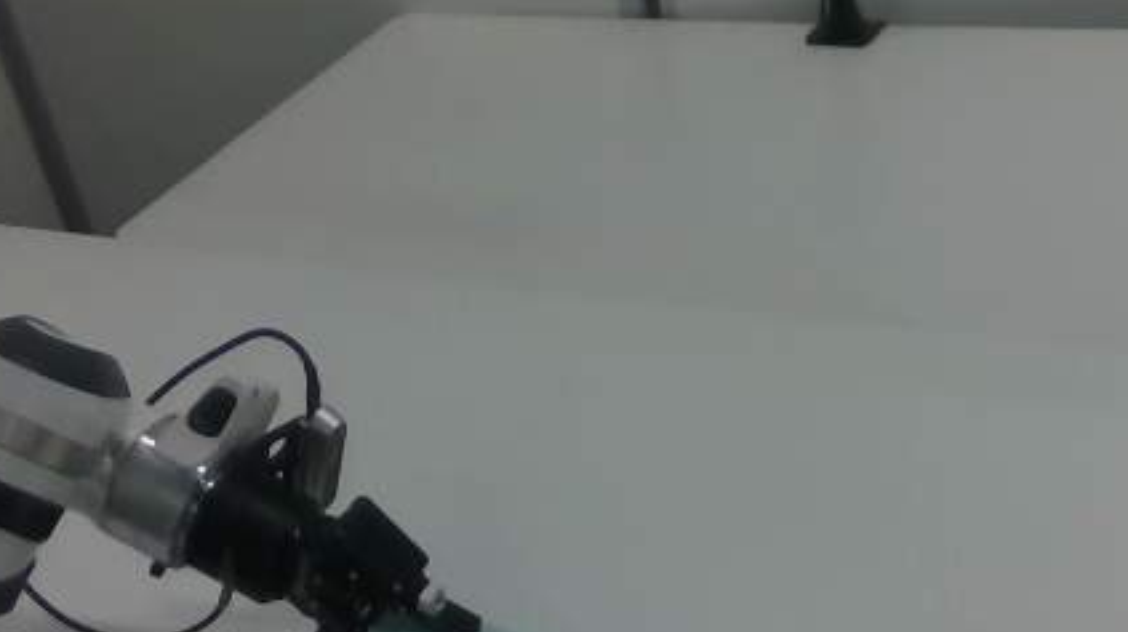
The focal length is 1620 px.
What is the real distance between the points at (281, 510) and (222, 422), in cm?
6.5
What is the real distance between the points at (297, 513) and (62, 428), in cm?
14.8
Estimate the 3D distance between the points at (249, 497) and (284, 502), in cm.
2.1
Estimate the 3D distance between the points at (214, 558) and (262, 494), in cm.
4.8
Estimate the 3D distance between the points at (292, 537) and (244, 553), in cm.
3.0
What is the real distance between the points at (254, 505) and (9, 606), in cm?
15.0
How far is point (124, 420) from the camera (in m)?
0.987
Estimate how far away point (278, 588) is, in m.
1.013
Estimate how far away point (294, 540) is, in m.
0.982
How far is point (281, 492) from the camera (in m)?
0.995
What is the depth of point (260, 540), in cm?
97.5
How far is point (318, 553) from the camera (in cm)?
97.9
